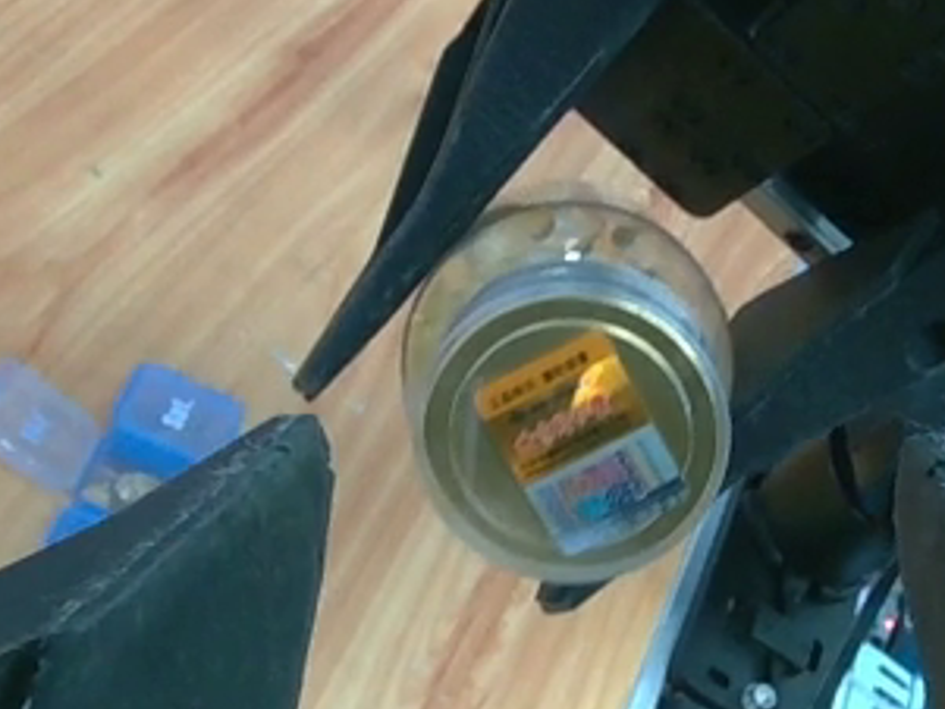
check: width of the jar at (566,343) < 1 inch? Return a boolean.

false

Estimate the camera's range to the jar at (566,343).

15.0 centimetres

